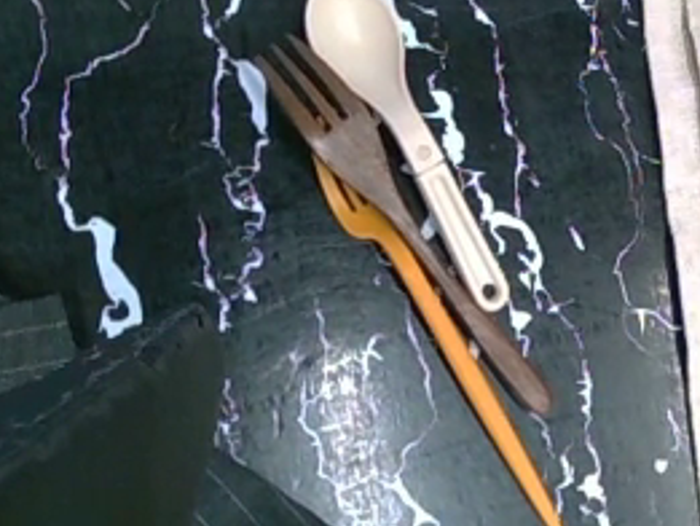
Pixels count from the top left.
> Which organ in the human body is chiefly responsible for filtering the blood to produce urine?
The kidney is chiefly responsible for filtering the blood to produce urine.
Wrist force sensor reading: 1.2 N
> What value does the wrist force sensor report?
The wrist force sensor reports 1.2 N.
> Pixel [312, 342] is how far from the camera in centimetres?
37.8 cm
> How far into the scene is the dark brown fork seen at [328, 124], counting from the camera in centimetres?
36.7 cm
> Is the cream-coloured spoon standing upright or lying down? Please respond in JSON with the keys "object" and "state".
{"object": "cream-coloured spoon", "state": "lying down"}
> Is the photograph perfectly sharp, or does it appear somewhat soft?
The photograph appears somewhat soft, with limited fine detail.
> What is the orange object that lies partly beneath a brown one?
The orange object is a fork.
